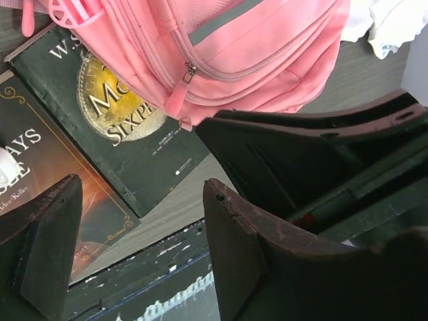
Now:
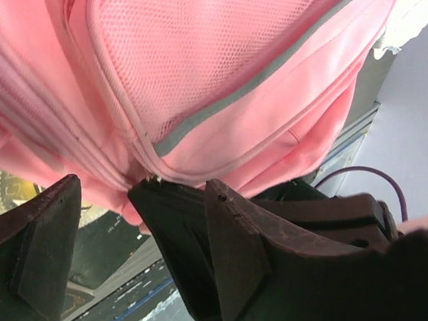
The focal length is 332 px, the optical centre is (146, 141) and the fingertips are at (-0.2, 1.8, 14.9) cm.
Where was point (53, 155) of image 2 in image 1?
[126, 37]
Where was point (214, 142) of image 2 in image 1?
[231, 48]
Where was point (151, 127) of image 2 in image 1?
[185, 21]
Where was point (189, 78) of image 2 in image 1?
out of view
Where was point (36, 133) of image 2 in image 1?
[117, 11]
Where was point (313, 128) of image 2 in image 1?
[310, 69]
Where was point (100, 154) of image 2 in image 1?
[154, 48]
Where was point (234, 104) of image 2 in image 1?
[241, 18]
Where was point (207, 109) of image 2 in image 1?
[223, 17]
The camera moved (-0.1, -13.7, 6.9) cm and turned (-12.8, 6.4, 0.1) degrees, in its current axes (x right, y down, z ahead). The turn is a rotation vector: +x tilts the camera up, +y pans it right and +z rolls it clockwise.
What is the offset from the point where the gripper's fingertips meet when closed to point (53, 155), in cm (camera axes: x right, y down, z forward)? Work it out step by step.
Match in image 1: (126, 37)
Lens distortion: small
With the camera's turn undone = (126, 37) rotated by (12.8, -6.4, -0.1) degrees = (84, -54)
Shift in y = -54 - 155 = -209 px
Pixels from centre = -54 - 141 = -195 px
Depth = (focal length · move down - pixels from centre · move ahead) / shift = (332 · (-13.7) - (-195) · 6.9) / (-209) = (-4548.4 - (-1345.5)) / (-209) = -3202.9 / (-209) = 15.3 cm
Right of the camera = (x - centre x) · depth / focal length = (53 - 146) · 15.3 / 332 = -4.3 cm
Down from the camera = (y - centre y) · depth / focal length = (155 - 141) · 15.3 / 332 = 0.6 cm
Offset = (right, down, depth) - fingertips = (-4.3, 0.6, 15.3) - (-0.2, 1.8, 14.9) = (-4.1, -1.2, 0.4) cm
Between the fingers? maybe
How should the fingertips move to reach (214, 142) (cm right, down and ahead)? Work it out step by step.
Match in image 1: (231, 48)
Lens distortion: small
With the camera's turn undone = (231, 48) rotated by (12.8, -6.4, -0.1) degrees = (198, -36)
Shift in y = -36 - 142 = -178 px
Pixels from centre = -36 - 141 = -177 px
Depth = (focal length · move down - pixels from centre · move ahead) / shift = (332 · (-13.7) - (-177) · 6.9) / (-178) = (-4548.4 - (-1221.3)) / (-178) = -3327.1 / (-178) = 18.7 cm
Right of the camera = (x - centre x) · depth / focal length = (214 - 146) · 18.7 / 332 = 3.8 cm
Down from the camera = (y - centre y) · depth / focal length = (142 - 141) · 18.7 / 332 = 0.1 cm
Offset = (right, down, depth) - fingertips = (3.8, 0.1, 18.7) - (-0.2, 1.8, 14.9) = (4.0, -1.7, 3.8) cm
Between the fingers? no
